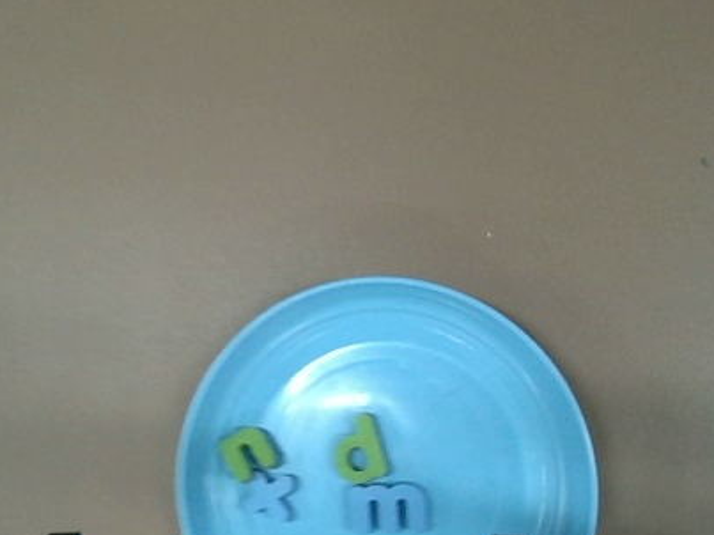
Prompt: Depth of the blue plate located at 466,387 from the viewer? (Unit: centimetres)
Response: 33.4

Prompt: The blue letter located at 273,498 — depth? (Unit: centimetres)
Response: 33.7

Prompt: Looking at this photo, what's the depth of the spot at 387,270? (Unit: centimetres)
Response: 35.6

